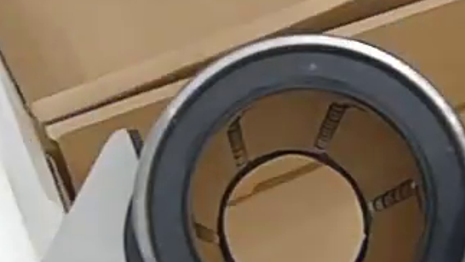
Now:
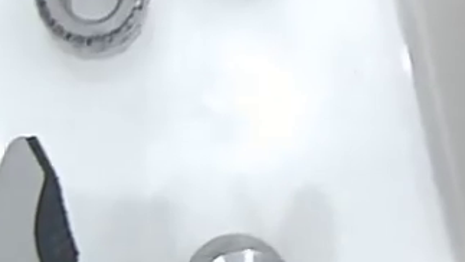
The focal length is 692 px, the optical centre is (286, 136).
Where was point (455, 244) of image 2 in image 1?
out of view
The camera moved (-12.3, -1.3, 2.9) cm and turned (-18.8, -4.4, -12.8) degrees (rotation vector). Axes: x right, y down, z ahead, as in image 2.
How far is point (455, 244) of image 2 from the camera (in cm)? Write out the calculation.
Match in image 1: out of view, so can't triangulate
Estimated depth: about 26.2 cm
